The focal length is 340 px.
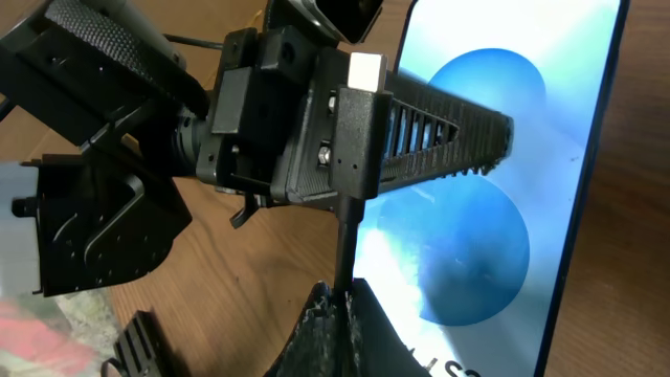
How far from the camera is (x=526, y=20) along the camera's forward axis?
0.121 m

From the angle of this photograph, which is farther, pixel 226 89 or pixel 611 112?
pixel 611 112

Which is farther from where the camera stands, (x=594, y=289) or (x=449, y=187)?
(x=594, y=289)

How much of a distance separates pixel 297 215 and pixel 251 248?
8.0 cm

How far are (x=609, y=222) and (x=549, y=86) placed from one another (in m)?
0.205

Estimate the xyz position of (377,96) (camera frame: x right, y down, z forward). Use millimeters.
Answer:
(10, -21, 77)

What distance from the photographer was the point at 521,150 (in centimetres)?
11.6

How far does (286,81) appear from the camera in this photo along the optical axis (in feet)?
0.421

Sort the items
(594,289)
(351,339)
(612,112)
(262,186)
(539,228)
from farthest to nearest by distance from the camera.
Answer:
(612,112) → (594,289) → (262,186) → (539,228) → (351,339)

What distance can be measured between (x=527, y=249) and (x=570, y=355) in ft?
0.598

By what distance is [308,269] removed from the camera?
38.8 centimetres

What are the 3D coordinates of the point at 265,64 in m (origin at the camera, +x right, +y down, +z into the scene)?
(-0.024, -0.045, 0.124)

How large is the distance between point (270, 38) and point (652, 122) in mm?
312

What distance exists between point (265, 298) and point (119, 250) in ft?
0.800

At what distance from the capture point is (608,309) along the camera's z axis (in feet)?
0.760

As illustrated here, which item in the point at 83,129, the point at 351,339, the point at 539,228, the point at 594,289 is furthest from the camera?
the point at 594,289

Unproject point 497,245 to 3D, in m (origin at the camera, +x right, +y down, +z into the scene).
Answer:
(0.058, 0.020, 0.117)

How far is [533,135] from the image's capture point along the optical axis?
0.114 meters

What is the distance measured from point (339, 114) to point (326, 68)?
0.182 feet

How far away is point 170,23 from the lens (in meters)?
0.676

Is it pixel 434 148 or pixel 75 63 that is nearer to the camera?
pixel 434 148

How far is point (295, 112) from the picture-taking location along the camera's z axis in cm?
13.6

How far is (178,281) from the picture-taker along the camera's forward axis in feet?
1.668
